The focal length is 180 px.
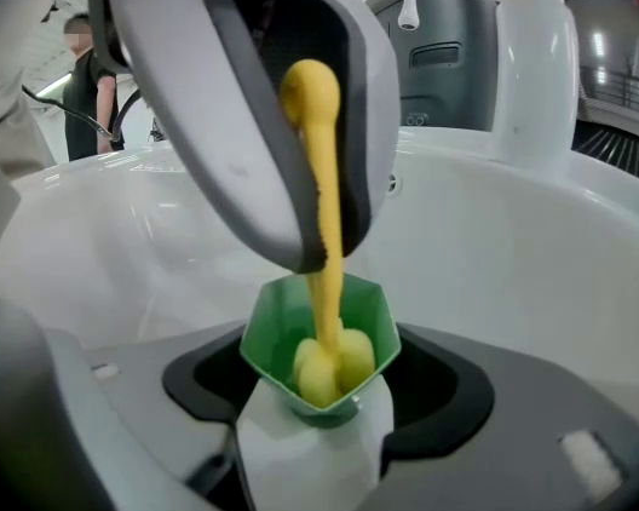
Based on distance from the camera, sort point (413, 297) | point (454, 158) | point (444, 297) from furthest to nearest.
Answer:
point (413, 297) > point (444, 297) > point (454, 158)

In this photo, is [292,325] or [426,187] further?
[426,187]

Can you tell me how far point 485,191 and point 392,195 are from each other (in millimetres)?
85

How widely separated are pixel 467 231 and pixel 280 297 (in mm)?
121

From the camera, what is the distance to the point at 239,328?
0.228ft

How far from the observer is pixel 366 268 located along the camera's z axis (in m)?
0.201

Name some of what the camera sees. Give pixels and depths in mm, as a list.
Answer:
- green cup [358,320]: 107 mm

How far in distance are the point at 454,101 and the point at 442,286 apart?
0.396 meters

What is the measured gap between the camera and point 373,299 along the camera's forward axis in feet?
0.326

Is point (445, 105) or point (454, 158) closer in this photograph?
point (454, 158)

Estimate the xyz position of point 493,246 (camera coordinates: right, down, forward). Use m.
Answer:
(0.101, -0.002, 0.082)

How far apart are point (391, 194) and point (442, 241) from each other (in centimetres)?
6.8

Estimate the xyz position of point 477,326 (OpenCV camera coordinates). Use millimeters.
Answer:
(99, 48, 92)

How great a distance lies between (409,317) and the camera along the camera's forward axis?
14.7 centimetres

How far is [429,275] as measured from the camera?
5.10 inches

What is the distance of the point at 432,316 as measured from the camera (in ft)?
0.414

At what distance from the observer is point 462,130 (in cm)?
14.7

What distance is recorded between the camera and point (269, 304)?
3.59 inches
